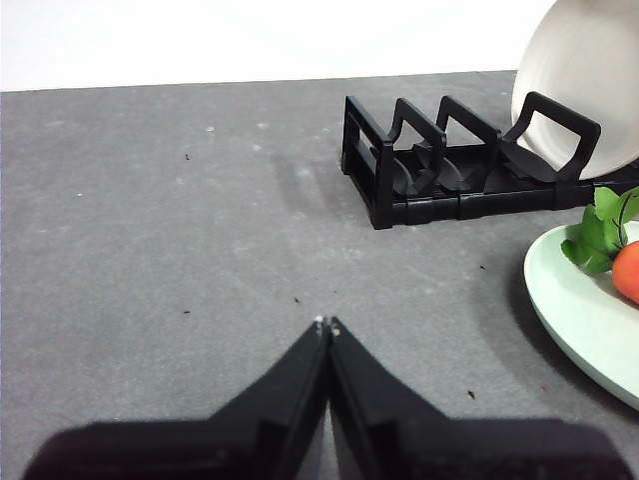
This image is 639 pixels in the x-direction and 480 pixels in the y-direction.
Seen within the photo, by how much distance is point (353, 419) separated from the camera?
0.083 meters

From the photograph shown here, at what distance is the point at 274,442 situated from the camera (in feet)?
0.210

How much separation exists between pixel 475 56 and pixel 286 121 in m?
0.442

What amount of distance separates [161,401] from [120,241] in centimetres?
16.1

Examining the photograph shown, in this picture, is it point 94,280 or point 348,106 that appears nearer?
point 94,280

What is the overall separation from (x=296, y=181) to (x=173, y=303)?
19.3cm

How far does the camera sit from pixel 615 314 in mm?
307

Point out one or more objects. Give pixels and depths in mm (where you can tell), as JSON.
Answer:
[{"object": "rack", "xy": [439, 180], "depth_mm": 419}, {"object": "carrot", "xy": [628, 271]}]

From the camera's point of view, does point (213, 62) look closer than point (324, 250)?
No

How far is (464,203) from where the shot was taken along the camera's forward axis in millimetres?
399

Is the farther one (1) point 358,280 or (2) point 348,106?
(2) point 348,106

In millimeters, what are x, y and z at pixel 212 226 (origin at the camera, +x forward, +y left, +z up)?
(381, 96, 12)

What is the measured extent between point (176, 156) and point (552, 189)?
0.377 metres

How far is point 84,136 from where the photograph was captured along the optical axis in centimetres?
52.2

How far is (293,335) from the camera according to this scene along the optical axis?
0.934 ft

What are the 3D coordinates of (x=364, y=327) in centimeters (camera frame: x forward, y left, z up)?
(29.3, -2.5, -5.6)

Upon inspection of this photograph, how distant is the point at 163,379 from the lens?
0.254 m

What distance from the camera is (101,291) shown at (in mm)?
310
